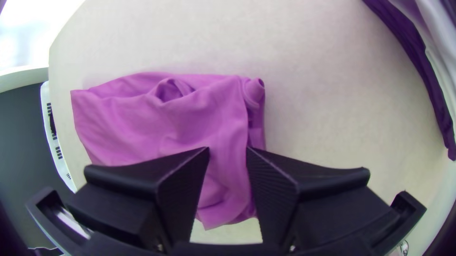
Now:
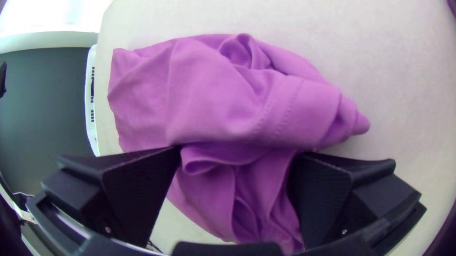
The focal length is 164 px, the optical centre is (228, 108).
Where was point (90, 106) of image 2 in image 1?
[54, 143]
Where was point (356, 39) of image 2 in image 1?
[251, 57]
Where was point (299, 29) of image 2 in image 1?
[208, 59]
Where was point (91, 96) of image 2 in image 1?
[53, 132]
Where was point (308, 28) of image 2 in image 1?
[214, 57]
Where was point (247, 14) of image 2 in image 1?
[171, 52]
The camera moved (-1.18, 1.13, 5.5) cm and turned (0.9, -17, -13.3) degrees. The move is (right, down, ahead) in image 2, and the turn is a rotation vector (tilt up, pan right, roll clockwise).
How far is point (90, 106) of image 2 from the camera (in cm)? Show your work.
In image 1: (54, 143)
Lens distortion: too large to triangulate
Depth by eye ≈ 74.7 cm
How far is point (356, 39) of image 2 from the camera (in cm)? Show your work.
In image 1: (251, 57)
Lens distortion: too large to triangulate
Depth by eye ≈ 7.3 cm
